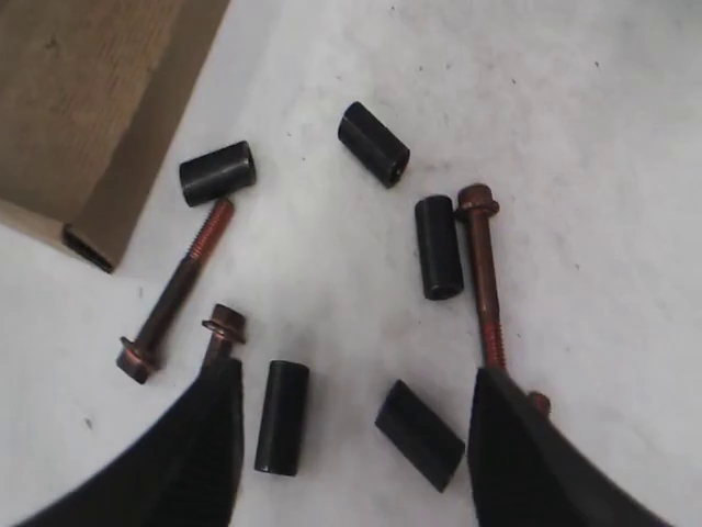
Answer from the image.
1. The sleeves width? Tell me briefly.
The sleeves: about 1.5 centimeters.
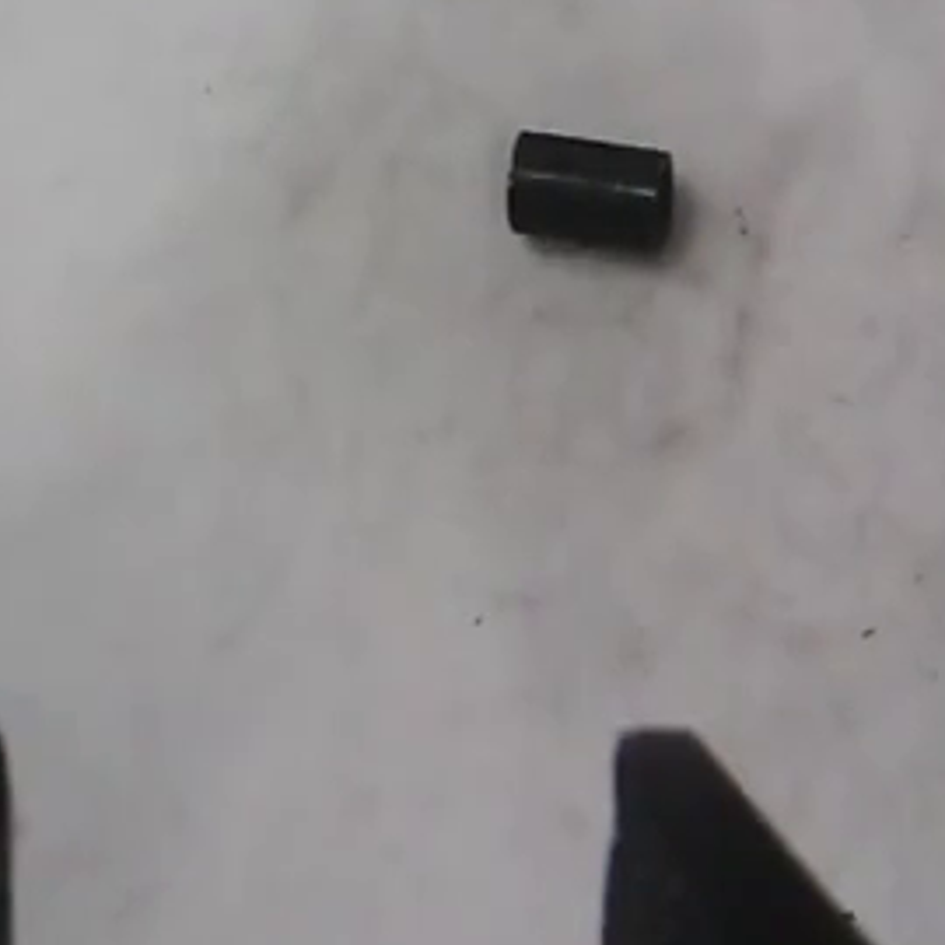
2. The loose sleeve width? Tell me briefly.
The loose sleeve: about 2.0 centimeters.
